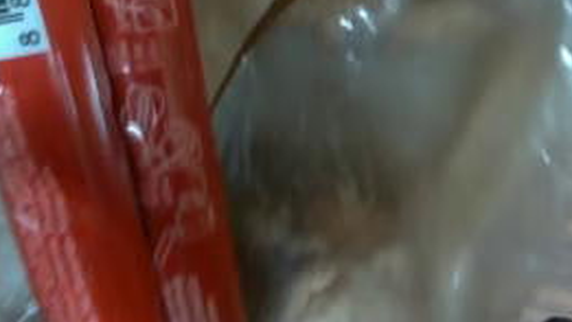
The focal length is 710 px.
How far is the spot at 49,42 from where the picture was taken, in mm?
~73 millimeters.
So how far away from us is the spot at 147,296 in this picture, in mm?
~86 millimeters.
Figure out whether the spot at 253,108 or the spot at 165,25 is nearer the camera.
The spot at 165,25.
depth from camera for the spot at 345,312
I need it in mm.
~120 millimeters.
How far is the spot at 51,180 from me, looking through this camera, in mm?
~79 millimeters.
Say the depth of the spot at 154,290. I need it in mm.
~86 millimeters.
